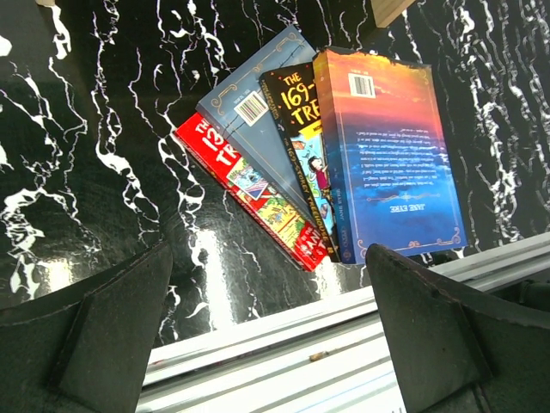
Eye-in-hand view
### Zoomed in at the bottom of this image and scrolling up, which of the dark blue book seen at <235, 107> or the red book seen at <278, 217> comes into view first?
(A) the red book (B) the dark blue book
A

### Cutting the print down the middle and keeping only the left piece, would you still have most of the cover seen at <394, 193>?
(A) yes (B) no
B

### In pixel coordinates where y counts downward from the top row, which of the dark blue book seen at <235, 107> or the red book seen at <278, 217> has the smaller y value?
(A) the red book (B) the dark blue book
B

